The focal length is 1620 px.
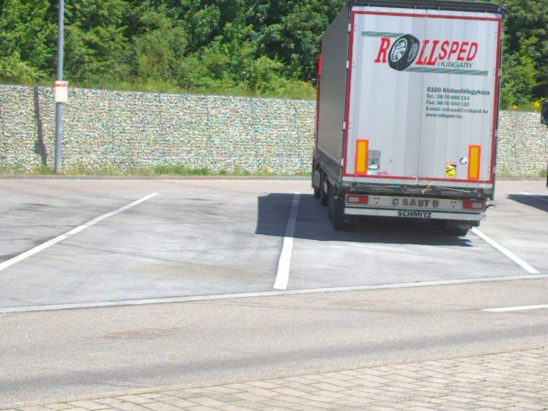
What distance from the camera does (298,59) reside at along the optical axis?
6057 centimetres

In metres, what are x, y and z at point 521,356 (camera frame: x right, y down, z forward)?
(1.74, 1.05, 11.35)

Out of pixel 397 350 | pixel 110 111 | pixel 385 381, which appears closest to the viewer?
pixel 385 381

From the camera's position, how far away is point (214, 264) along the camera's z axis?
21.8m

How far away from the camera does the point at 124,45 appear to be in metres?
52.6

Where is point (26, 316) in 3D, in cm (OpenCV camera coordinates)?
(-234, 105, 1547)

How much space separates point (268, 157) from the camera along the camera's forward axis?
2139 inches

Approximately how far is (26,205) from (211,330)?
18.9 m

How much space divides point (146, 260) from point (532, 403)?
13.0 meters

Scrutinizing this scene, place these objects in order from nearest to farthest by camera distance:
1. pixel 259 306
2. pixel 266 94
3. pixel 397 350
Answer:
pixel 397 350 → pixel 259 306 → pixel 266 94

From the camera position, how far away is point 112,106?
50234 mm

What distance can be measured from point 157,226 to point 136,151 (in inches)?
894

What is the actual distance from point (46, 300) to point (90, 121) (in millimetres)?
32787

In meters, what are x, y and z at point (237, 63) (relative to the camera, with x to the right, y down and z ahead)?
(-1.28, -4.91, 56.44)

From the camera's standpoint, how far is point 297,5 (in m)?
59.7

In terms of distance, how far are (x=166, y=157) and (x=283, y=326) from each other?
37.0m

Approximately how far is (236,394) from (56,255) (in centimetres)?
1306

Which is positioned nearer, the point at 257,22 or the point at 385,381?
the point at 385,381

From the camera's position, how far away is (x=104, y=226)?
27846 mm

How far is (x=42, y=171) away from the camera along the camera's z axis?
153 ft

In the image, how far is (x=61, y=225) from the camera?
89.8ft

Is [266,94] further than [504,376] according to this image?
Yes

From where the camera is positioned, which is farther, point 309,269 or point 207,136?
point 207,136
